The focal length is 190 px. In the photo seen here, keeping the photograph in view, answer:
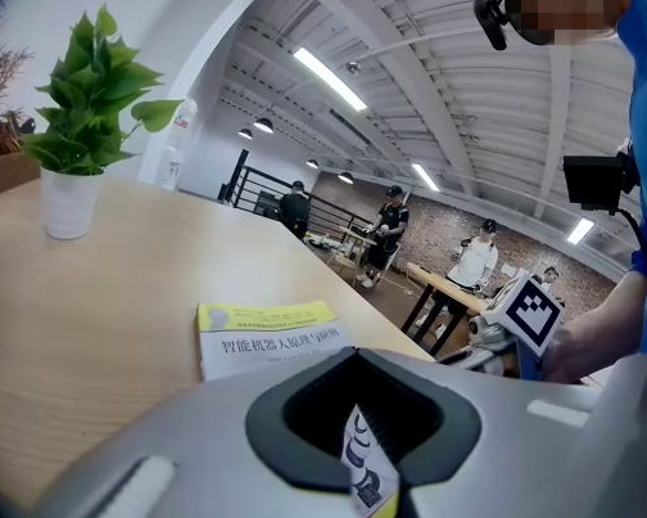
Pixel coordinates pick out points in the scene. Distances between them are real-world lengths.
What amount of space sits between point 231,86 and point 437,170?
17.962 ft

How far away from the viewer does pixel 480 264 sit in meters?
1.75

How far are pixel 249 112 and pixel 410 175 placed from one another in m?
4.67

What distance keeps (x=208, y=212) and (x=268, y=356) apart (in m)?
0.57

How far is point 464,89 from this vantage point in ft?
4.79

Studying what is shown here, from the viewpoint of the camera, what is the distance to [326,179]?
4940 millimetres

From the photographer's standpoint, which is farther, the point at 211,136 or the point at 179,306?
the point at 211,136

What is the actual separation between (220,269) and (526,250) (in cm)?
493.9

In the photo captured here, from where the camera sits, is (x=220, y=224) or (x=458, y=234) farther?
(x=458, y=234)

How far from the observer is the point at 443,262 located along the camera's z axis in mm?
4117

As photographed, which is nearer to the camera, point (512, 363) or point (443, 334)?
point (512, 363)

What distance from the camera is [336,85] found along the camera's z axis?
191.4cm

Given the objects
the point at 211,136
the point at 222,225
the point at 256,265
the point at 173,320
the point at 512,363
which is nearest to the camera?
the point at 512,363

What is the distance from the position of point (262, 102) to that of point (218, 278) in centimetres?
583.8

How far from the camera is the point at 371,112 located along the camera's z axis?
309.4 cm

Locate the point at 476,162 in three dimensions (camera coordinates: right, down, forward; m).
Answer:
(2.820, -1.814, 2.703)

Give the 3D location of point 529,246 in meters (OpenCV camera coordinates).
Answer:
(4.186, -0.229, 2.676)

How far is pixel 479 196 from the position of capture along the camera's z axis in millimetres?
3635

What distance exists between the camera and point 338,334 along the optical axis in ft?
0.87

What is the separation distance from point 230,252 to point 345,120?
413.9cm

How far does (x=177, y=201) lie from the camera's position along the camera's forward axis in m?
0.56

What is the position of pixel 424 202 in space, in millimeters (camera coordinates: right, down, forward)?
(2677, -1526, 4626)

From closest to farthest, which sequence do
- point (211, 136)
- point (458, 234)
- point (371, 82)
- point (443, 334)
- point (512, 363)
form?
point (512, 363) < point (443, 334) < point (371, 82) < point (458, 234) < point (211, 136)
